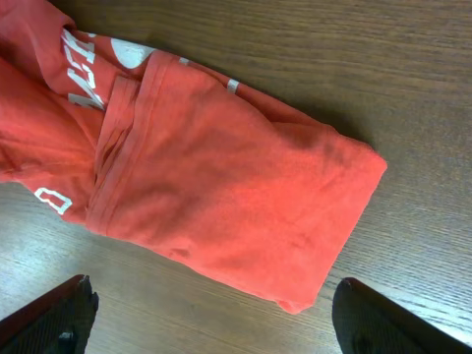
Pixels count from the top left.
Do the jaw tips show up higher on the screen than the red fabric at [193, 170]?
No.

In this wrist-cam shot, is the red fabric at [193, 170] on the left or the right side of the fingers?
Left.

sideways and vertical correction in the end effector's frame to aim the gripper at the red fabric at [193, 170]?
1.6 centimetres to the left and 2.5 centimetres down.

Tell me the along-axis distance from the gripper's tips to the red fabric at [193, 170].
14.9 centimetres.

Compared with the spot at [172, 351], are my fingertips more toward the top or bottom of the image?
Top.

